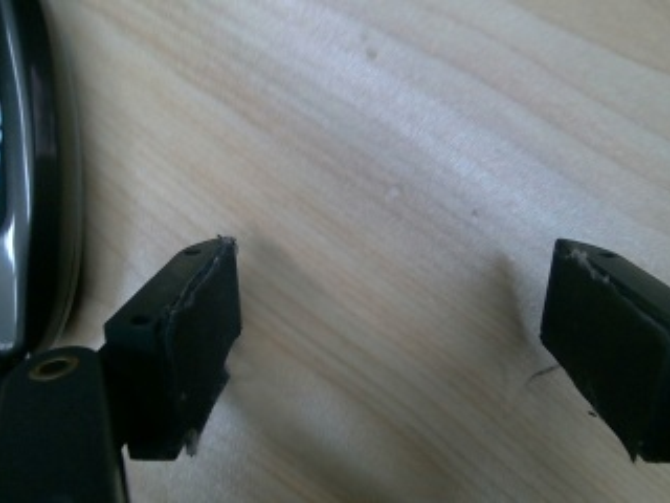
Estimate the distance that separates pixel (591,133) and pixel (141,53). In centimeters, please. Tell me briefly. The Euclidean distance from pixel (591,133) to pixel (141,53) measures 11.3 cm.
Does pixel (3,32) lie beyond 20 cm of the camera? No.
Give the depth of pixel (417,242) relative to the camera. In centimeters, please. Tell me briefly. Seen from the camera, pixel (417,242) lies at a depth of 11.0 cm.
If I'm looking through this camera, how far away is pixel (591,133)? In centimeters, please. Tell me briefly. Relative to the camera, pixel (591,133) sits at a depth of 11.2 cm.
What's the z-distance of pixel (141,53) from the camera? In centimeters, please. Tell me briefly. In this image, the depth of pixel (141,53) is roughly 11.2 cm.
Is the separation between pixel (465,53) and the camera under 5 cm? No.
